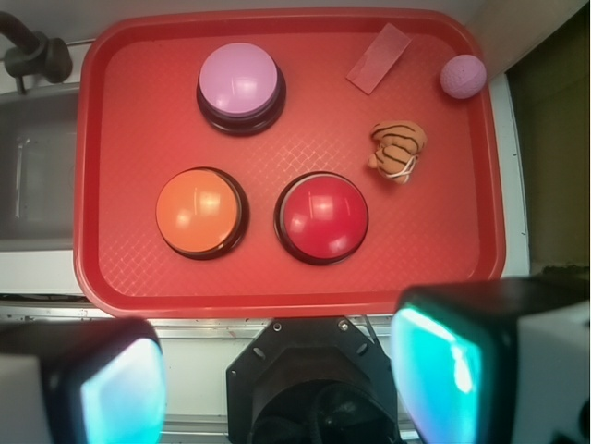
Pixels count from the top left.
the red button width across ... 8.3 cm.
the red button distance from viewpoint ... 26.3 cm.
